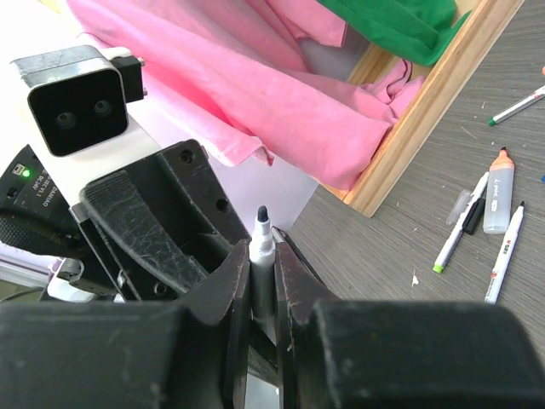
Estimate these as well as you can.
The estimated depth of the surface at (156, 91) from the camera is 34 centimeters.
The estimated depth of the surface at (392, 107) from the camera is 55 centimeters.
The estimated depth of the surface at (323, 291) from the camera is 9 centimeters.
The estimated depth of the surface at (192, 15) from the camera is 41 centimeters.
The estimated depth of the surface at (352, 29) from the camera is 62 centimeters.
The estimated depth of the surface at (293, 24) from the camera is 58 centimeters.
